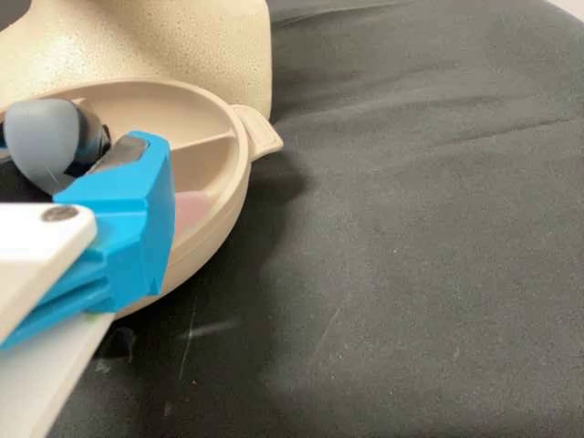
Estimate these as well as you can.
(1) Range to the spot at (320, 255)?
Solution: 206 millimetres
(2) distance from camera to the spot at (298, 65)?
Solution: 356 millimetres
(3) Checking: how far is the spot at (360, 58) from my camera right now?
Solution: 353 millimetres
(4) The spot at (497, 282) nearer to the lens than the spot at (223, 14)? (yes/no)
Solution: yes
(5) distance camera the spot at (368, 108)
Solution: 296 millimetres
